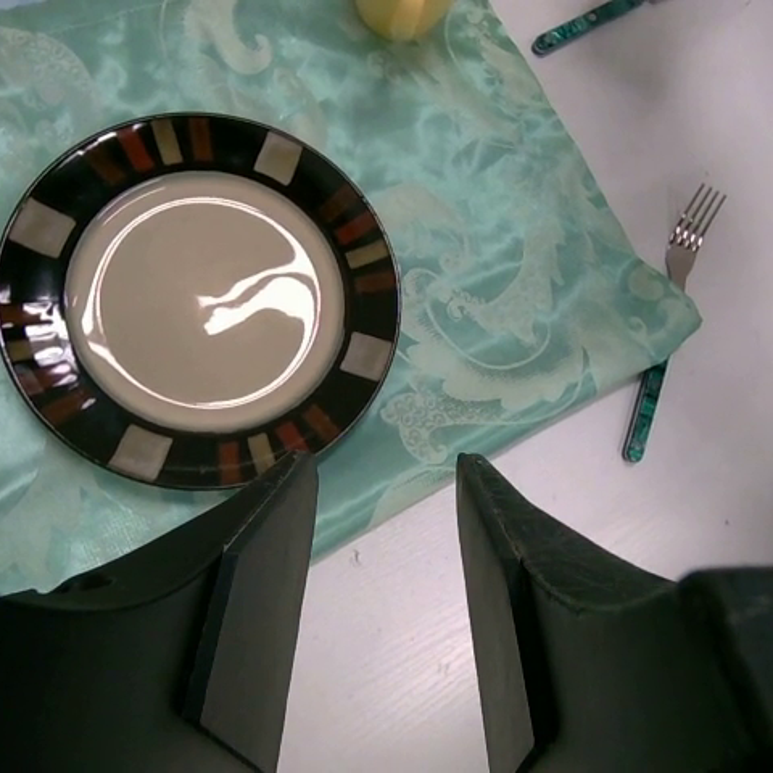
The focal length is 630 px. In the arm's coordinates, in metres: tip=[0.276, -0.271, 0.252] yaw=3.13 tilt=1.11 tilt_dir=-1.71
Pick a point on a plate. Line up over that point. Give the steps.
Plate: at (195, 297)
Going straight down, the gripper lands at: (303, 504)
Offset right in the image ≈ -0.067 m
Offset up in the image ≈ 0.120 m
Image right, in the arm's axes = (cos(yaw), sin(yaw)) = (cos(3.13), sin(3.13)) = (-1.000, 0.012)
Image up, in the arm's axes = (-sin(yaw), cos(yaw)) = (-0.012, -1.000)
Move = offset right × image right + offset up × image up = -0.067 × (-1.000, 0.012) + 0.120 × (-0.012, -1.000) = (0.066, -0.121) m
New position = tip + move = (0.276, -0.271) + (0.066, -0.121) = (0.342, -0.392) m
Length of the move = √(0.066² + (-0.121)²) = 0.138 m
Lined up before moving (within 0.02 m)? 0.138 ≥ 0.02, so no
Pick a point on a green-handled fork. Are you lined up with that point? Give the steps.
Green-handled fork: at (644, 419)
Going straight down, the gripper lands at: (303, 504)
Offset right in the image ≈ 0.231 m
Offset up in the image ≈ 0.058 m
Image right, in the arm's axes = (cos(yaw), sin(yaw)) = (cos(3.13), sin(3.13)) = (-1.000, 0.012)
Image up, in the arm's axes = (-sin(yaw), cos(yaw)) = (-0.012, -1.000)
Move = offset right × image right + offset up × image up = 0.231 × (-1.000, 0.012) + 0.058 × (-0.012, -1.000) = (-0.232, -0.055) m
New position = tip + move = (0.276, -0.271) + (-0.232, -0.055) = (0.044, -0.326) m
Length of the move = √((-0.232)² + (-0.055)²) = 0.238 m
Lined up (within 0.02 m)? 0.238 ≥ 0.02, so no
